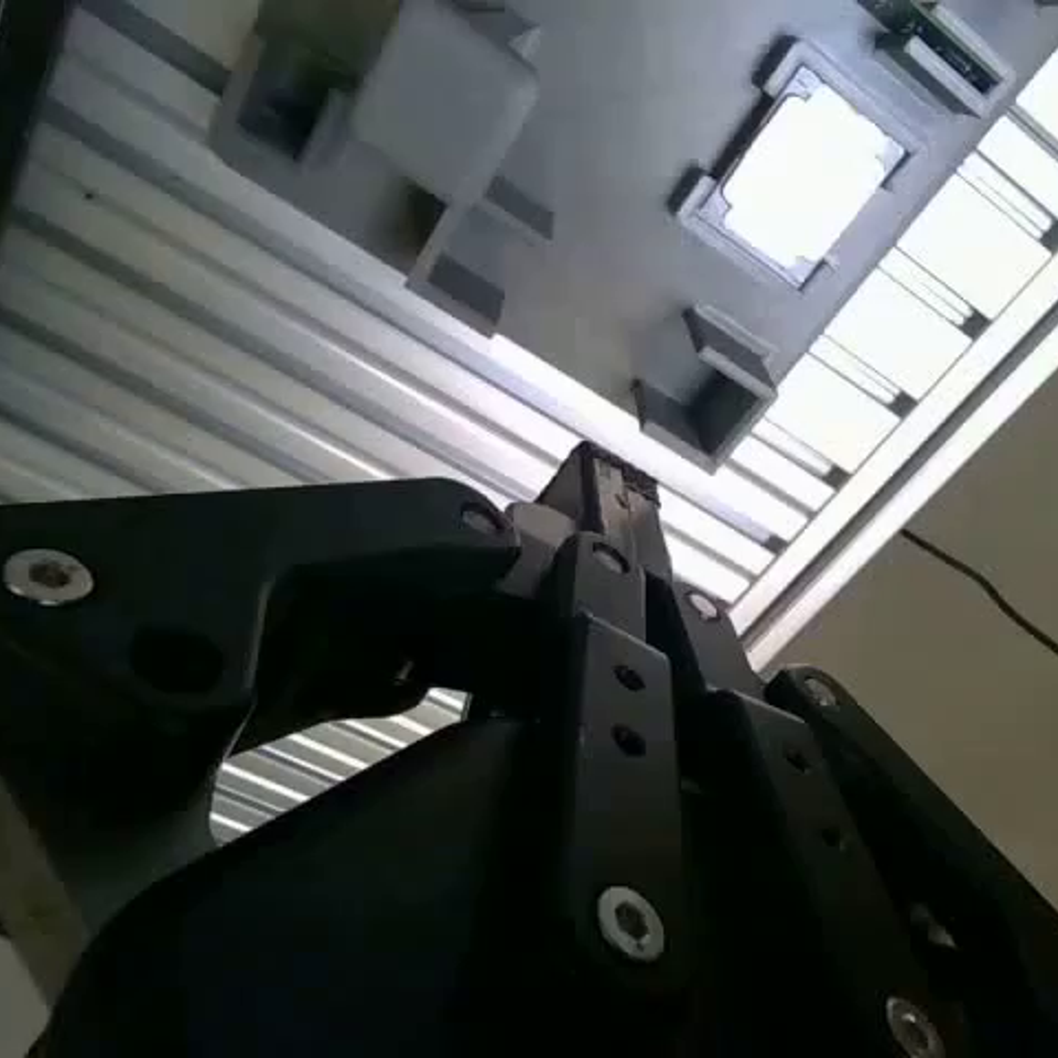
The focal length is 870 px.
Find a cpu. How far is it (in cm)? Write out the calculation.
Location: (805, 166)
Edge pixels: (754, 140), (855, 218)
Size in pixels = √((855 - 754)² + (218 - 140)²) = 128 px
True size ≈ 4.3 cm
Distance = focal length × true size / size in pixels = 870 × 4.3 / 128 = 29.2 cm
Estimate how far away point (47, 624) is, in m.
0.066
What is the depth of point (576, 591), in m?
0.102
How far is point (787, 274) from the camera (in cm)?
30.5
